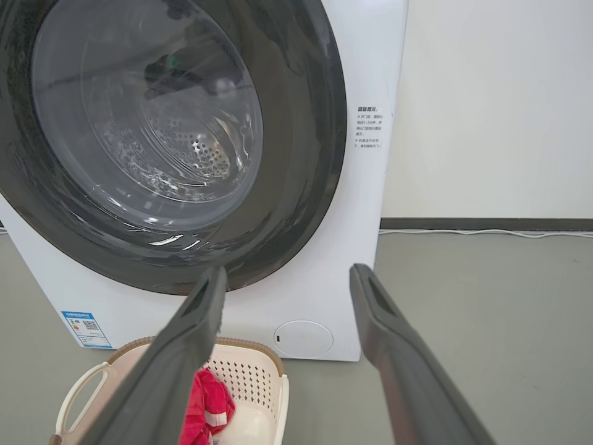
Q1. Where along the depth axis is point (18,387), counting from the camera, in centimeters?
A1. 56.6 centimeters

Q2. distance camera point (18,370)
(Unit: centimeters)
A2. 60.0 centimeters

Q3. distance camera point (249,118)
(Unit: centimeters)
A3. 40.7 centimeters

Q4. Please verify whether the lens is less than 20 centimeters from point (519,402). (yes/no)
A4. No

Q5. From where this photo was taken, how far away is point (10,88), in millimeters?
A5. 371 millimeters

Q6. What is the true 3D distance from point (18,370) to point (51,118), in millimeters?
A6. 573 millimeters

